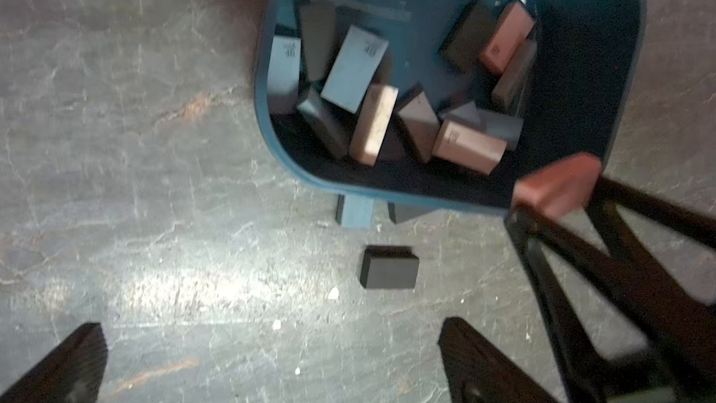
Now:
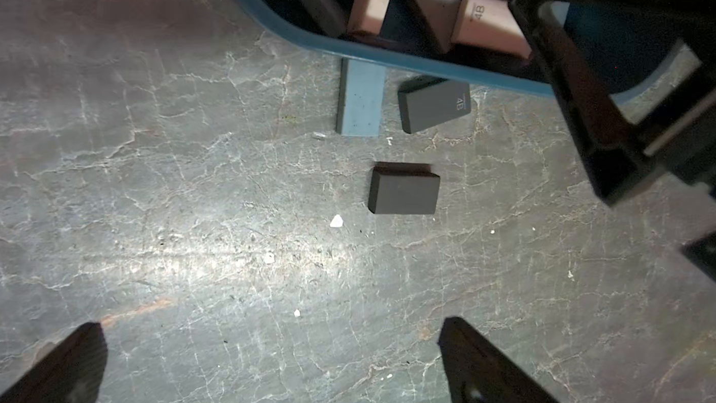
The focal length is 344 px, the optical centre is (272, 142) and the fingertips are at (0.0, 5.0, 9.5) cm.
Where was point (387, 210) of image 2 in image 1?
[376, 286]
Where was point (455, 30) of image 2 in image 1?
[435, 147]
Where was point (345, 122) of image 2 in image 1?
[343, 216]
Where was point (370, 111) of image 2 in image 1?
[364, 207]
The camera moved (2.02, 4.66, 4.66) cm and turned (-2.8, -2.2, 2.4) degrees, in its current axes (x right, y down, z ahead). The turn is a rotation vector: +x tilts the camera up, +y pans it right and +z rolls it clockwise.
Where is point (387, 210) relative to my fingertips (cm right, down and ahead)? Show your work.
Same point in image 1: (376, 286)
Lens distortion: small, but non-square pixels can throw off triangulation
Depth by eye ≈ 21.9 cm
Right of the camera ≈ 7.4 cm
Down from the camera ≈ 4.1 cm
From the fingertips = (right, down, depth) - fingertips = (7.4, 4.1, 21.9) - (0.0, 5.0, 9.5) = (7.4, -0.9, 12.4) cm
If I closed now, would that point be between the fingertips? no
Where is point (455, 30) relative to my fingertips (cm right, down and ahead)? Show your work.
Same point in image 1: (435, 147)
Lens distortion: small, but non-square pixels can throw off triangulation
Depth by eye ≈ 19.8 cm
Right of the camera ≈ 10.6 cm
Down from the camera ≈ -6.1 cm
From the fingertips = (right, down, depth) - fingertips = (10.6, -6.1, 19.8) - (0.0, 5.0, 9.5) = (10.6, -11.1, 10.3) cm
If I closed now, would that point be between the fingertips? no
